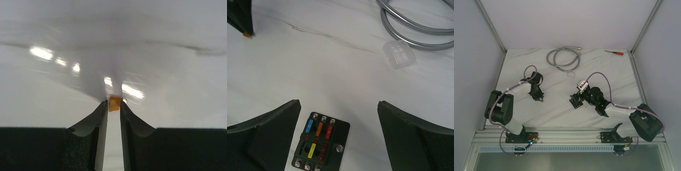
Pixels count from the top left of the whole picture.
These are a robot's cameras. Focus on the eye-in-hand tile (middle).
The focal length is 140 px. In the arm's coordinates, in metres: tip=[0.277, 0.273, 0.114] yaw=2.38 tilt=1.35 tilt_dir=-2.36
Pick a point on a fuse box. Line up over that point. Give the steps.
Fuse box: pixel (321, 144)
Going straight down, the gripper lands at: (332, 122)
Offset right in the picture: about -0.016 m
Offset up in the picture: about -0.034 m
Picture right, in the arm's axes = (cos(yaw), sin(yaw)) = (cos(2.38), sin(2.38)) = (-0.724, 0.690)
Picture up, in the arm's axes = (-sin(yaw), cos(yaw)) = (-0.690, -0.724)
Move = offset right * picture right + offset up * picture up = -0.016 * (-0.724, 0.690) + (-0.034) * (-0.690, -0.724) = (0.035, 0.014) m
Goal = tip + move = (0.277, 0.273) + (0.035, 0.014) = (0.312, 0.287) m
Length of the move = sqrt(0.035^2 + 0.014^2) = 0.038 m
Lined up already (within 0.02 m)? 0.038 >= 0.02, so no
